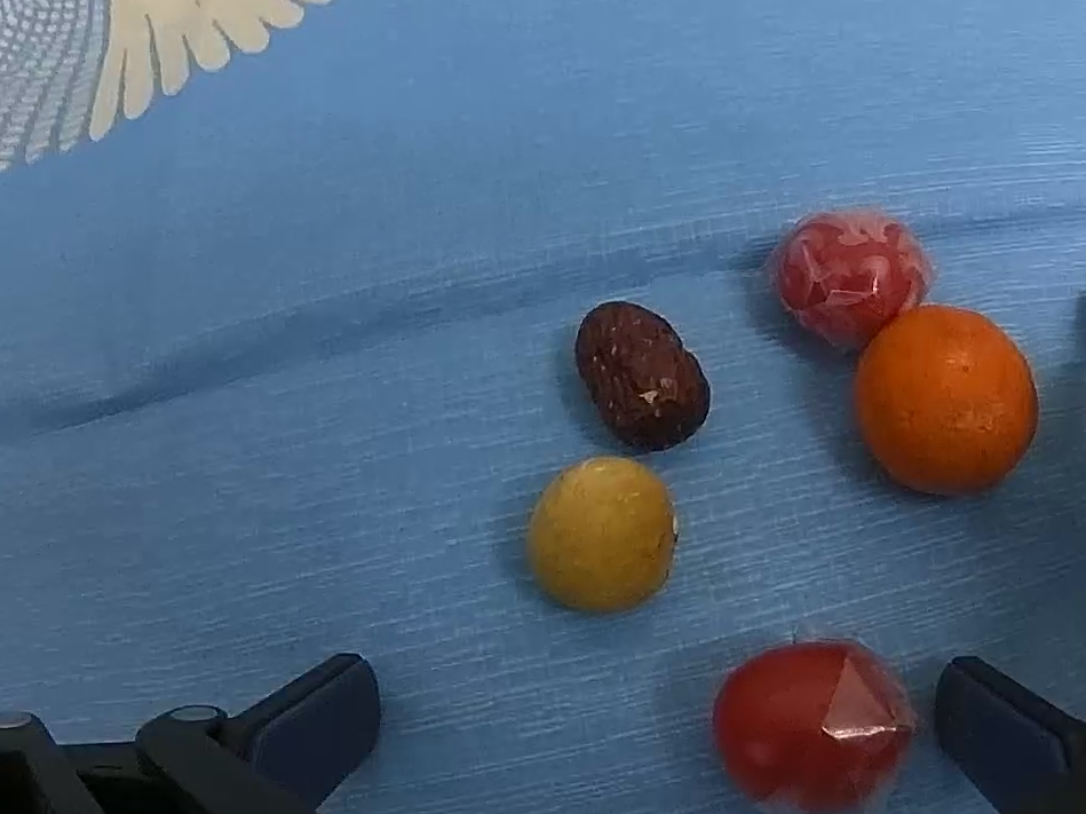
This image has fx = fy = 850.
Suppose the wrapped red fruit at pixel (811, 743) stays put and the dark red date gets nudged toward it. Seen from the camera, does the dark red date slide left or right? right
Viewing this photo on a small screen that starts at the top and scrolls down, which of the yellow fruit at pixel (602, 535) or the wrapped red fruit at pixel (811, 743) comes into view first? the yellow fruit
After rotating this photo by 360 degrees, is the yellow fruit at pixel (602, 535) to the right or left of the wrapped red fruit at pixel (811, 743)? left
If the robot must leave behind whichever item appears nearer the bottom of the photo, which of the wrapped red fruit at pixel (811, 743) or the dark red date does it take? the dark red date
